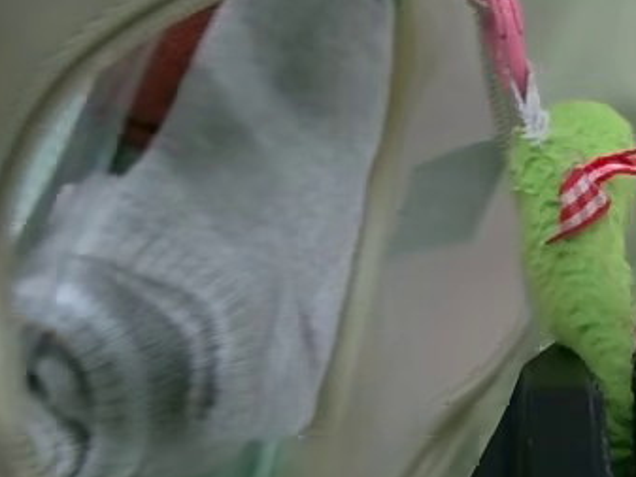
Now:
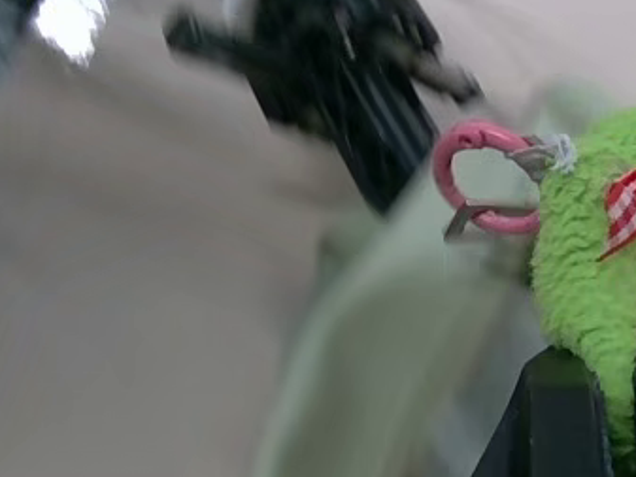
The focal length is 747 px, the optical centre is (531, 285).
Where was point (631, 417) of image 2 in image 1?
on the gripper
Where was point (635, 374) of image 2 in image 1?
on the gripper
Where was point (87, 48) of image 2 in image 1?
out of view
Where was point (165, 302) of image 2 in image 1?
out of view
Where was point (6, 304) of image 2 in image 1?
out of view
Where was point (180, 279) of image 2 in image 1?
out of view
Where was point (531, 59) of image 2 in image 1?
out of view
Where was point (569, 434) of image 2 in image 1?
on the gripper
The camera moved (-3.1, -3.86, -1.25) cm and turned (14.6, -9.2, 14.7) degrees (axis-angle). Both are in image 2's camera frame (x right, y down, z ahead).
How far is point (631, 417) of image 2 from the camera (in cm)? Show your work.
Same point in image 1: it moves with the camera, so can't triangulate
Estimated depth ≈ 8.2 cm
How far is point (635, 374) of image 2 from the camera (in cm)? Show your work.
Same point in image 1: it moves with the camera, so can't triangulate
Estimated depth ≈ 8.4 cm
